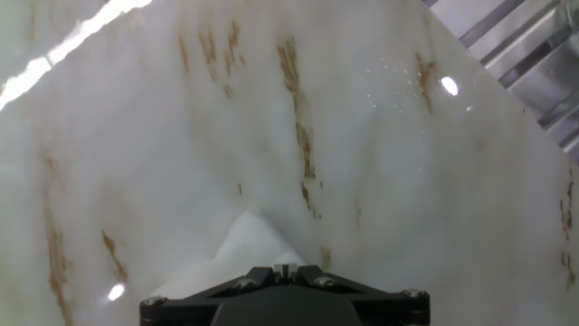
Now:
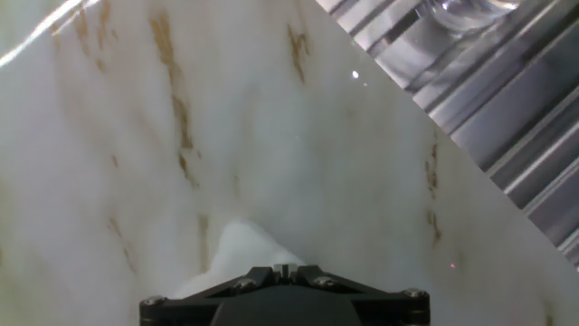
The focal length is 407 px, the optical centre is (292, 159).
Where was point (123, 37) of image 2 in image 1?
[249, 64]
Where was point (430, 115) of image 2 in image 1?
[564, 150]
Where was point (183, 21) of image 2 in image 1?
[309, 48]
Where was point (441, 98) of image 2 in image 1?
[576, 132]
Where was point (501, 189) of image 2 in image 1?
out of view
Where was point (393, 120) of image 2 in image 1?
[524, 155]
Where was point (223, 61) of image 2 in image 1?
[348, 89]
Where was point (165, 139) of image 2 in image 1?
[288, 166]
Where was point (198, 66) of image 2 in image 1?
[323, 94]
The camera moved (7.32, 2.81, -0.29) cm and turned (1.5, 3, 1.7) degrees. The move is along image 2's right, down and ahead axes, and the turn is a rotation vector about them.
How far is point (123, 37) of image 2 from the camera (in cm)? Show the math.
Same point in image 1: (249, 64)
Lens distortion: small
Corrected for the turn = (249, 64) rotated by (-1.5, -3, -1.7) degrees = (225, 76)
Parallax in x = 225 - 123 = 102 px
Pixels from centre = 225 - 292 = -67 px
Depth = (focal length * move right - pixels from centre * move ahead) / parallax = (407 * 7.32 - (-67) * (-0.29)) / 102 = (2979.24 - 19.43) / 102 = 2959.81 / 102 = 29.0 cm
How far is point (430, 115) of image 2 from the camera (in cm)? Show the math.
Same point in image 1: (564, 150)
Lens distortion: small
Corrected for the turn = (564, 150) rotated by (-1.5, -3, -1.7) degrees = (534, 153)
Parallax in x = 534 - 430 = 104 px
Pixels from centre = 534 - 292 = 242 px
Depth = (focal length * move right - pixels from centre * move ahead) / parallax = (407 * 7.32 - 242 * (-0.29)) / 104 = (2979.24 - (-70.18)) / 104 = 3049.42 / 104 = 29.3 cm
